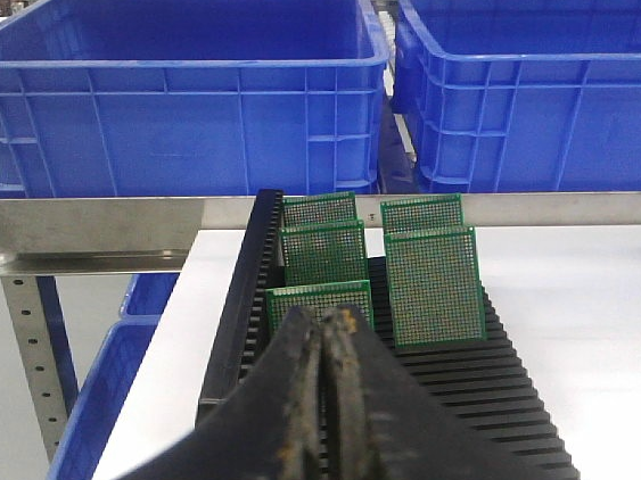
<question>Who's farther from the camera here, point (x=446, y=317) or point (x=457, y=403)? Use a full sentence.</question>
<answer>Between point (x=446, y=317) and point (x=457, y=403), the object deeper in the scene is point (x=446, y=317).</answer>
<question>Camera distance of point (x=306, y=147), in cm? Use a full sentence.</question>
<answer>From the viewpoint of this photo, point (x=306, y=147) is 56.7 cm away.</answer>
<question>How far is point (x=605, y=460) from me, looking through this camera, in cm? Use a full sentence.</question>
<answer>In this image, the depth of point (x=605, y=460) is roughly 32.7 cm.</answer>
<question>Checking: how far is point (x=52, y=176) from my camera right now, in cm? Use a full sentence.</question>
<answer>The z-distance from the camera to point (x=52, y=176) is 58.3 cm.</answer>
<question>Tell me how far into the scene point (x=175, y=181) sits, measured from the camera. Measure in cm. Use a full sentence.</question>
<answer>The photo places point (x=175, y=181) at a depth of 59.0 cm.</answer>
